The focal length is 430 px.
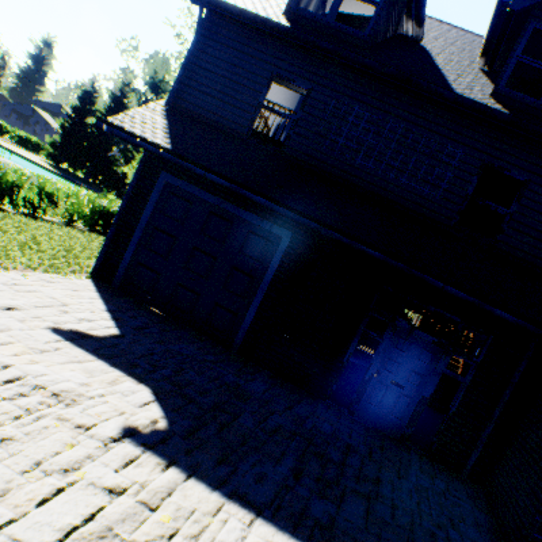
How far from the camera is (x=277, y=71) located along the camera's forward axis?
10.0 m

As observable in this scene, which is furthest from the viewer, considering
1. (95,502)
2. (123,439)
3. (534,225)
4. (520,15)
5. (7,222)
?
(7,222)

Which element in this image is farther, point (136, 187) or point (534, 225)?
point (136, 187)

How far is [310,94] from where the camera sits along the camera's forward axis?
32.1 feet

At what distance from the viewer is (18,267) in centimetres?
933

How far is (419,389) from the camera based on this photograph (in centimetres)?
875

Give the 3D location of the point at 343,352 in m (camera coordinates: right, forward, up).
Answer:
(1.59, 9.19, -1.79)

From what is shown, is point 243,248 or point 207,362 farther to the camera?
point 243,248

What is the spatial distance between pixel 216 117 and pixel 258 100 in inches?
41.0

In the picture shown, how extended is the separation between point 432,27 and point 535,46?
3.98 m

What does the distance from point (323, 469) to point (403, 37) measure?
10.6 meters

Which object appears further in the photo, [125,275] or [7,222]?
[7,222]

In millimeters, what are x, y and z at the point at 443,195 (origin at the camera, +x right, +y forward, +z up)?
(3621, 8798, 1565)

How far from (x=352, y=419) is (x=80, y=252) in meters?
8.57

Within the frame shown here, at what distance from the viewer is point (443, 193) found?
347 inches

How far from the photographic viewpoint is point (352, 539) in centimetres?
472

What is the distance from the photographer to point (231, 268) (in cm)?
1012

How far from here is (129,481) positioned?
4.37m

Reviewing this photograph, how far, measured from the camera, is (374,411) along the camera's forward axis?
9.00 m

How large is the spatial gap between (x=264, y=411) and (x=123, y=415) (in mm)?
2630

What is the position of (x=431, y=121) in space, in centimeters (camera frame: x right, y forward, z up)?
(339, 897, 313)

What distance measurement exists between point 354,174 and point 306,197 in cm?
138

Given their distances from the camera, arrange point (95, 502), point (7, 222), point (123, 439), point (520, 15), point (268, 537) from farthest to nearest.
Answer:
point (7, 222) → point (520, 15) → point (123, 439) → point (268, 537) → point (95, 502)
